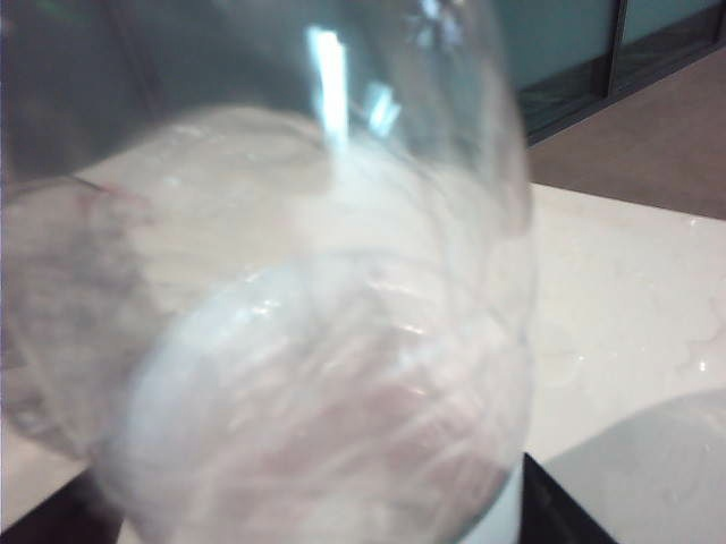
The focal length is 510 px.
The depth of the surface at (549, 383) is 23 centimetres.
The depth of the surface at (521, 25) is 183 centimetres.
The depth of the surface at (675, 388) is 22 centimetres.
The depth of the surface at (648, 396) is 22 centimetres.
